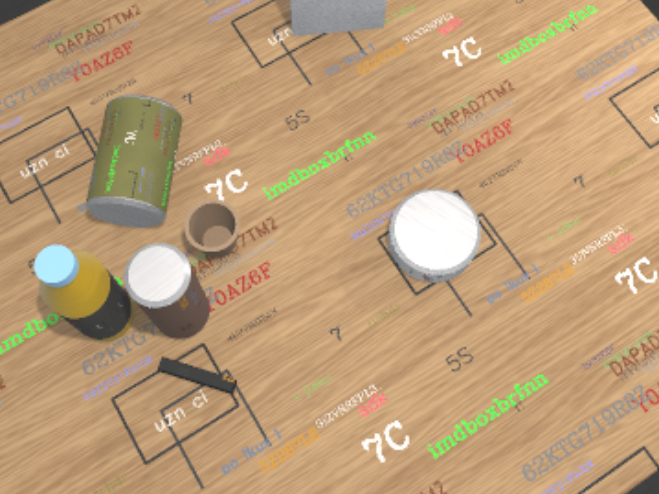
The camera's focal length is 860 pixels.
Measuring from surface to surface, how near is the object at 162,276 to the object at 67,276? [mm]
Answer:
18
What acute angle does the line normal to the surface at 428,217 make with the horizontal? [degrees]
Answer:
90
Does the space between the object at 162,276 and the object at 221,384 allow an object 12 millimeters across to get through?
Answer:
yes
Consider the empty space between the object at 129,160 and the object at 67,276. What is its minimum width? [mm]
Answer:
59
